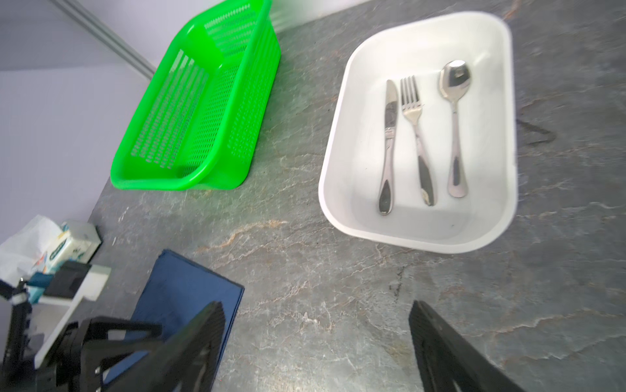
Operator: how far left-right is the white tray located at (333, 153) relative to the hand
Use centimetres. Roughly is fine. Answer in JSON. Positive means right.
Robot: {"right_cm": 2}
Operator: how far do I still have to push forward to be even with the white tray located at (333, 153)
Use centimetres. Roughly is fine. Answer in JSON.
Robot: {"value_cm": 18}
